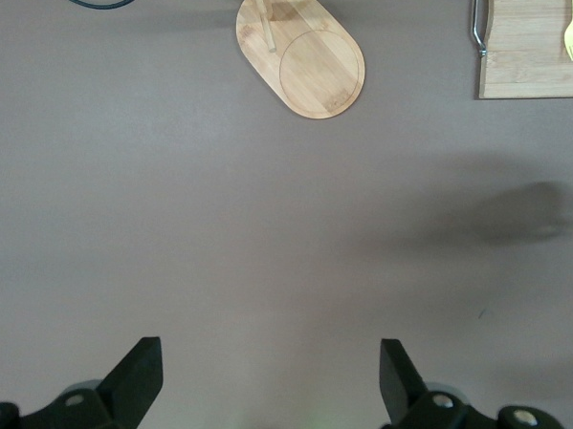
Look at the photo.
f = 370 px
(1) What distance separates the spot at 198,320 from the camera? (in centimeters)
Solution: 64.7 cm
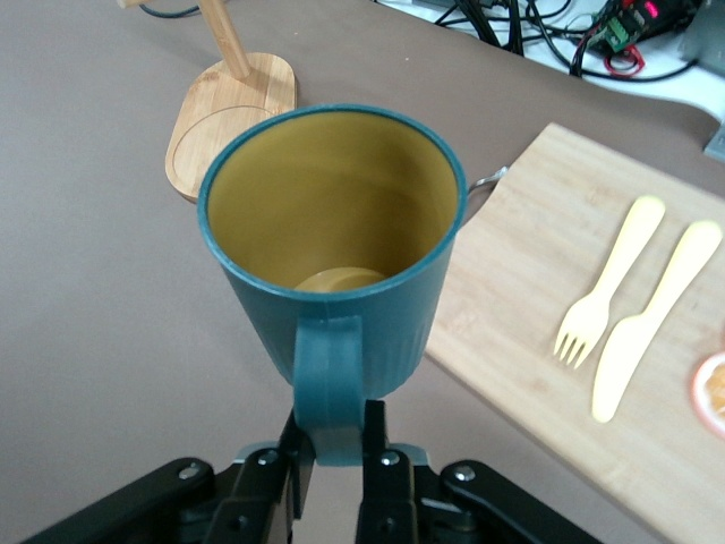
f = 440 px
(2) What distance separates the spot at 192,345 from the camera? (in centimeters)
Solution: 36.4 cm
